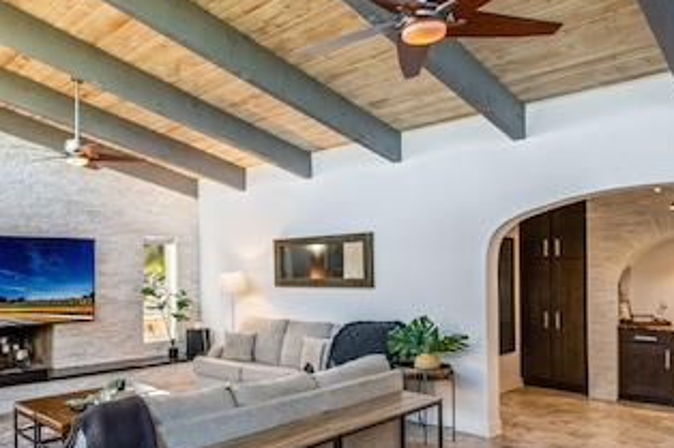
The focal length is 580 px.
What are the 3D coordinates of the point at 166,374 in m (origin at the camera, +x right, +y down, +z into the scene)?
(-2.32, 2.03, 7.41)

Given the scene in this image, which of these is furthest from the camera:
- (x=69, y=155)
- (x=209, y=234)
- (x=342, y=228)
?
(x=209, y=234)

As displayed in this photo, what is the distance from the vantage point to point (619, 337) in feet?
24.2

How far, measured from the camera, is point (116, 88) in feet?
16.1

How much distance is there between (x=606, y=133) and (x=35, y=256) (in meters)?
5.97

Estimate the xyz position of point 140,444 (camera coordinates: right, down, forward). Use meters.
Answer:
(-0.86, 0.97, 2.36)

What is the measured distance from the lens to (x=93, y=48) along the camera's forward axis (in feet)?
15.5

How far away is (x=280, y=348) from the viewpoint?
680cm

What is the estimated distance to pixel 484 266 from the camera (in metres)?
5.87

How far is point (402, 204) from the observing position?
255 inches

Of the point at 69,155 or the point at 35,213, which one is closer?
the point at 69,155

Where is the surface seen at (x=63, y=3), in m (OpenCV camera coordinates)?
(-2.03, -1.63, 4.10)

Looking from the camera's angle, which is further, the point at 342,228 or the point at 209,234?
the point at 209,234

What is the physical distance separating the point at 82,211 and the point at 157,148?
1.41 meters

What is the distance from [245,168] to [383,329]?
10.1 feet

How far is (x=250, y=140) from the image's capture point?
6.37 m

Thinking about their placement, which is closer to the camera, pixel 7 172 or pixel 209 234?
pixel 7 172

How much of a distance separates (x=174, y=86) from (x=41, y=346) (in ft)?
12.1

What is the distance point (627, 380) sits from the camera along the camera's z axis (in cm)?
730

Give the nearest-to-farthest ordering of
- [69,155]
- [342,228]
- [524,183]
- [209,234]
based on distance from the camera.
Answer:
[69,155] → [524,183] → [342,228] → [209,234]

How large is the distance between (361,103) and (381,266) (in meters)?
1.83

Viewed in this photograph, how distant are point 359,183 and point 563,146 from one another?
7.16 ft

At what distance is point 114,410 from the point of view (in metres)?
2.37
